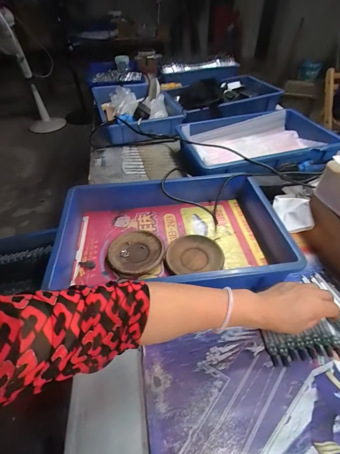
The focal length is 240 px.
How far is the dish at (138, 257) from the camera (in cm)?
50.8
